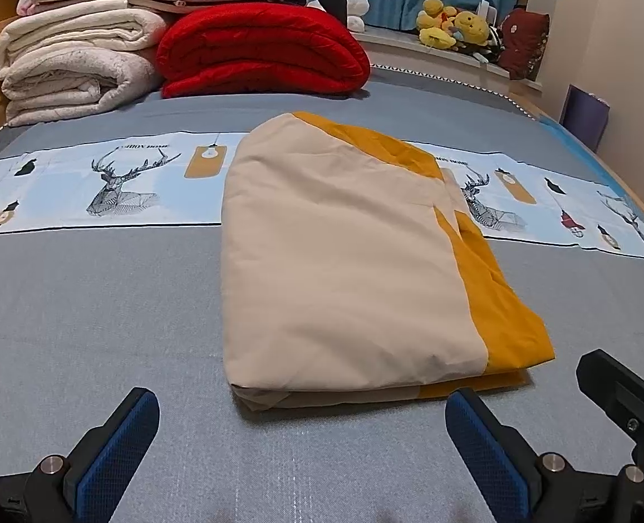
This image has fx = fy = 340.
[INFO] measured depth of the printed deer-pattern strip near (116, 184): 485 mm
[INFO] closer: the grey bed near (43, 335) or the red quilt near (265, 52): the grey bed
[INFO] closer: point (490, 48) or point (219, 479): point (219, 479)
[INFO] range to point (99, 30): 622 mm
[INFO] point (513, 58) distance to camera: 1198 mm
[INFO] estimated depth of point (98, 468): 60 mm
